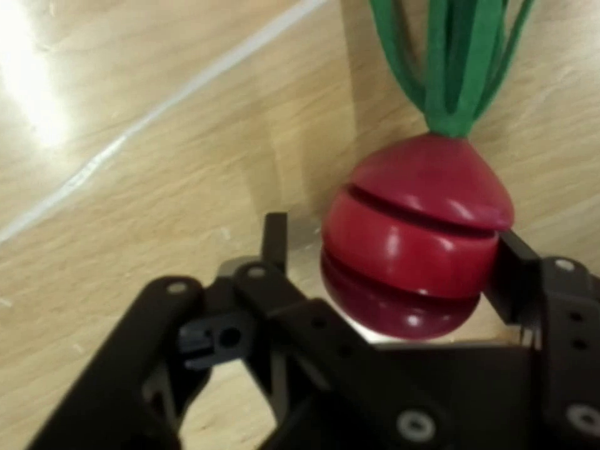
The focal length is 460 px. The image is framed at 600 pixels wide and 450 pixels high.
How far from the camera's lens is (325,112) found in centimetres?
15.2

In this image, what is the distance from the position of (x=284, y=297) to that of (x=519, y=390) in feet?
0.166

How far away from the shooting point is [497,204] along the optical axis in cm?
12.7

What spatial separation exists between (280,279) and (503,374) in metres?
0.053

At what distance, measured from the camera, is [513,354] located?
90mm

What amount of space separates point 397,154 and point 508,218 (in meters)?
0.037

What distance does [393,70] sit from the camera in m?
0.140

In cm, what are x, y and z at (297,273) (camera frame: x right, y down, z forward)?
(-0.1, 1.8, 17.3)

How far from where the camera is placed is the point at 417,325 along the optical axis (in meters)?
0.128

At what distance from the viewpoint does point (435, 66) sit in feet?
0.421

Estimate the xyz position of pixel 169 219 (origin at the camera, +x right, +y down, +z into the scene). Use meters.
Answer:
(-0.047, -0.002, 0.168)

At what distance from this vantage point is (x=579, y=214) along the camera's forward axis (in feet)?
0.532

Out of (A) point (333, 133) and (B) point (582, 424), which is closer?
(B) point (582, 424)

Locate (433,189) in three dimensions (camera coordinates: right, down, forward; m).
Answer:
(0.037, -0.010, 0.125)

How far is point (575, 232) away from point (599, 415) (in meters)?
0.116

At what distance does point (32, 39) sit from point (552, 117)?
16.9 centimetres

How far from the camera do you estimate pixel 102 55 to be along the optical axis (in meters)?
0.148

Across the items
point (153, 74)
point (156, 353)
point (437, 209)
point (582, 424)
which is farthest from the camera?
point (153, 74)

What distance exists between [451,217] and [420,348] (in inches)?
1.76

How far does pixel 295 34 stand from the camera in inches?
5.63

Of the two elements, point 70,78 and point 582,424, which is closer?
point 582,424

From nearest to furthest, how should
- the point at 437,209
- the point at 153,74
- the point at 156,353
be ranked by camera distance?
the point at 156,353 < the point at 437,209 < the point at 153,74
